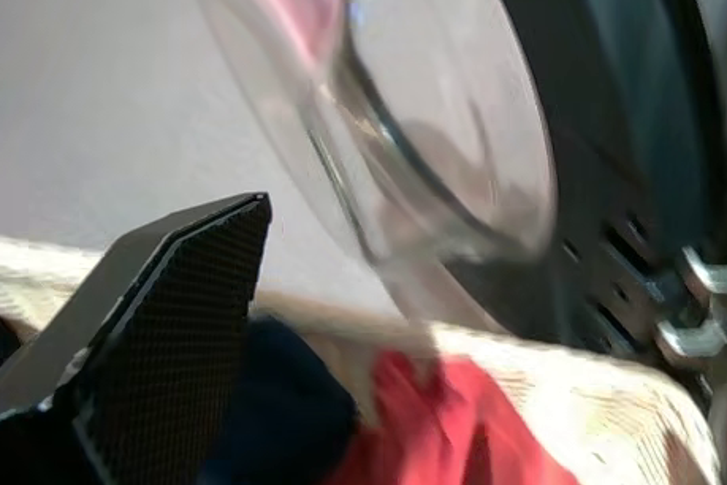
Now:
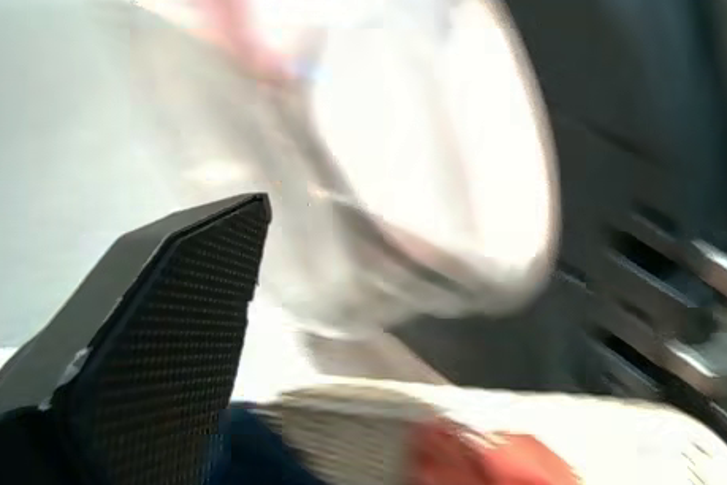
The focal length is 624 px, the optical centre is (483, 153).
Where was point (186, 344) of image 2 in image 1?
on the gripper
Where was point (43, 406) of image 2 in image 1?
on the gripper
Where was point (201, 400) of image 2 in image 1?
on the gripper
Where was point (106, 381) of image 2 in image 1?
on the gripper
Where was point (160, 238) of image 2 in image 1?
on the gripper
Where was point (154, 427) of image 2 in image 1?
on the gripper
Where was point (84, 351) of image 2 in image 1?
on the gripper
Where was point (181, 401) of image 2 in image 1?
on the gripper
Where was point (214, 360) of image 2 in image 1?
on the gripper
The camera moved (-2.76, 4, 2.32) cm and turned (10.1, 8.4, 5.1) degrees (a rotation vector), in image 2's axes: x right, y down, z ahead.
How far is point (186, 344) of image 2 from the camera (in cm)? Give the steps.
In image 1: it moves with the camera, so can't triangulate
Depth by eye ~ 7.8 cm
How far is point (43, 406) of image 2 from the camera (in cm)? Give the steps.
In image 1: it moves with the camera, so can't triangulate
Depth by eye ~ 5.5 cm
